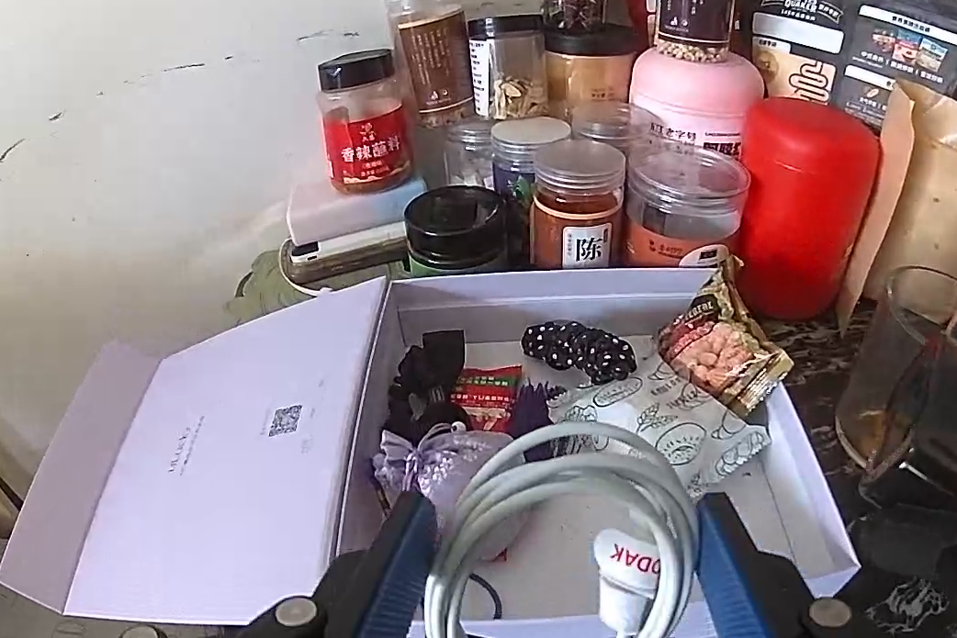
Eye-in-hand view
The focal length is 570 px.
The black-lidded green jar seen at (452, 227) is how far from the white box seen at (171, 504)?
Straight line: 25.3cm.
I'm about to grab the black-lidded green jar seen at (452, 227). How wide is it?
6.8cm
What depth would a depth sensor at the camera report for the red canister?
33.7cm, roughly.
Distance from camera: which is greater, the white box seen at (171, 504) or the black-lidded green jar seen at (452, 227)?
I think the black-lidded green jar.
